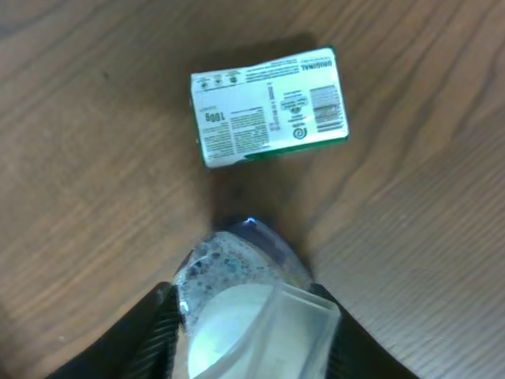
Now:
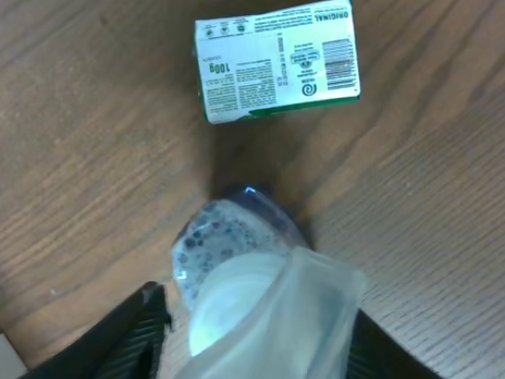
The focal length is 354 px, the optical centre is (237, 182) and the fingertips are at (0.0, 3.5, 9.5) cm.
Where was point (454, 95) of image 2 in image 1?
[438, 130]
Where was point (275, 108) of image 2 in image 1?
[269, 151]
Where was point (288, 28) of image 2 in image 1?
[277, 78]
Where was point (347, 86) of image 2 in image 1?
[336, 128]
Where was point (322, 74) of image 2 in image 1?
[311, 118]
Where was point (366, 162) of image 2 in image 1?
[360, 197]
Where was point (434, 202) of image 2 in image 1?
[429, 232]
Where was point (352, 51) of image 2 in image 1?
[337, 96]
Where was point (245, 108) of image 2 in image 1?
[241, 153]
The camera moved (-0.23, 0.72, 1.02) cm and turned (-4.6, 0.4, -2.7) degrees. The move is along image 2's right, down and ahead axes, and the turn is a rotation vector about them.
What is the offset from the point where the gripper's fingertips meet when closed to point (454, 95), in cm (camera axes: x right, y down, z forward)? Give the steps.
In image 1: (438, 130)
Lens distortion: small
With the camera's turn undone = (438, 130) rotated by (4.6, -0.4, 2.7) degrees = (440, 110)
Disparity in y = 110 - 95 = 15 px
Pixels from centre = 110 - 182 = -72 px
Depth = (focal length * move down - pixels from centre * move ahead) / disparity = (354 * 0.72 - (-72) * 1.02) / 15 = (254.88 - (-73.44)) / 15 = 328.32 / 15 = 21.9 cm
Right of the camera: about 13.6 cm
Down from the camera: about -5.4 cm
Offset = (right, down, depth) - fingertips = (13.6, -5.4, 21.9) - (0.0, 3.5, 9.5) = (13.6, -8.9, 12.4) cm
Between the fingers? no
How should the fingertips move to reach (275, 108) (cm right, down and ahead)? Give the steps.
In image 1: (269, 151)
Lens distortion: small
With the camera's turn undone = (269, 151) rotated by (4.6, -0.4, 2.7) degrees = (269, 124)
Disparity in y = 124 - 108 = 16 px
Pixels from centre = 124 - 182 = -58 px
Depth = (focal length * move down - pixels from centre * move ahead) / disparity = (354 * 0.72 - (-58) * 1.02) / 16 = (254.88 - (-59.16)) / 16 = 314.04 / 16 = 19.6 cm
Right of the camera = (x - centre x) * depth / focal length = (275 - 237) * 19.6 / 354 = 2.1 cm
Down from the camera = (y - centre y) * depth / focal length = (108 - 182) * 19.6 / 354 = -4.1 cm
Offset = (right, down, depth) - fingertips = (2.1, -4.1, 19.6) - (0.0, 3.5, 9.5) = (2.1, -7.6, 10.1) cm
Between the fingers? no
